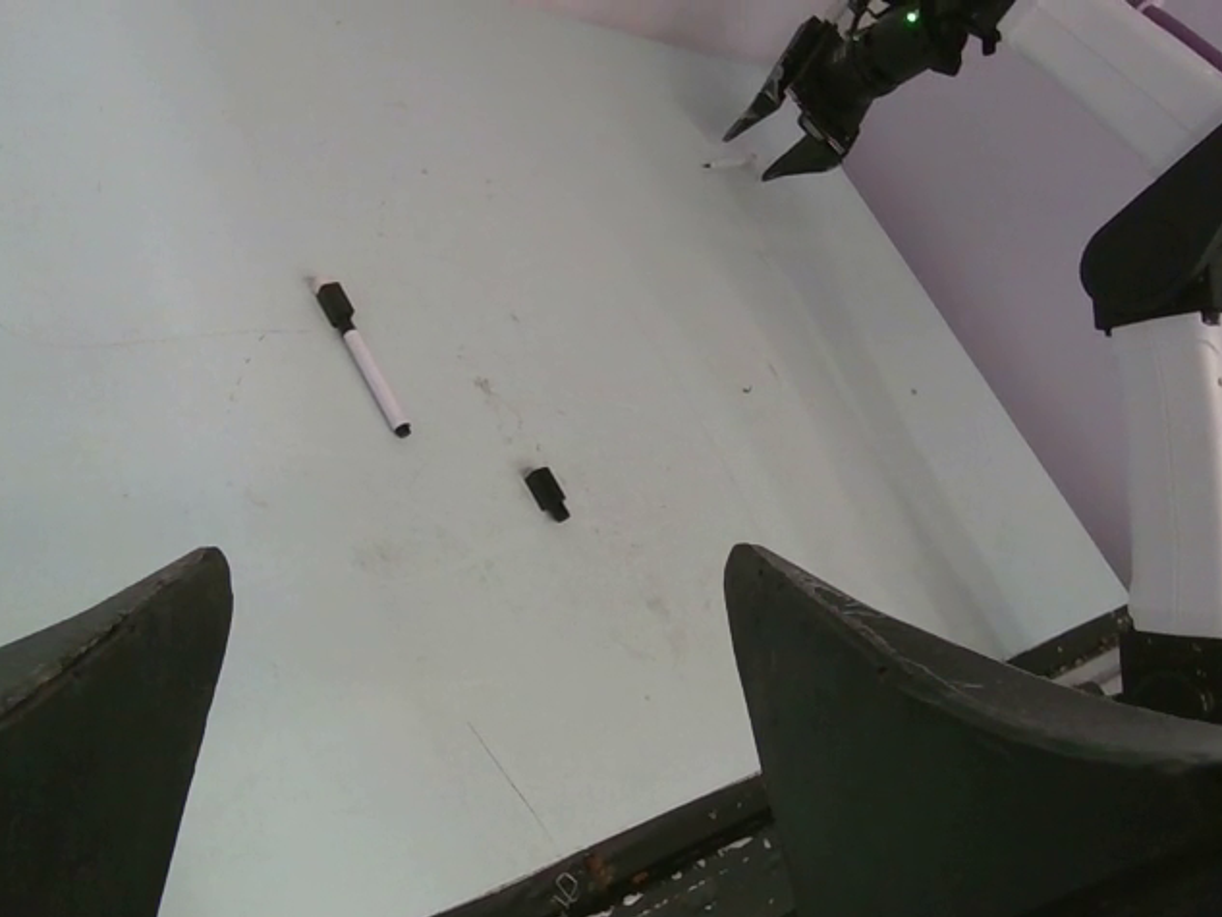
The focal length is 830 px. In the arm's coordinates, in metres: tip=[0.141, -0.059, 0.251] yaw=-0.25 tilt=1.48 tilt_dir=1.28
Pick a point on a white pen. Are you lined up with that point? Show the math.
White pen: at (331, 294)
Where the gripper would land if lowered straight down: (224, 814)
Gap right in the image ≈ 0.009 m
Gap up in the image ≈ 0.286 m
Image right, in the arm's axes = (cos(yaw), sin(yaw)) = (cos(-0.25), sin(-0.25)) = (0.969, -0.247)
Image up, in the arm's axes = (-sin(yaw), cos(yaw)) = (0.247, 0.969)
Move = gap right × image right + gap up × image up = 0.009 × (0.969, -0.247) + 0.286 × (0.247, 0.969) = (0.079, 0.275) m
Goal = tip + move = (0.141, -0.059) + (0.079, 0.275) = (0.220, 0.216) m
Distance to move = √(0.079² + 0.275²) = 0.286 m
Lined up (within 0.02 m)? 0.286 ≥ 0.02, so no
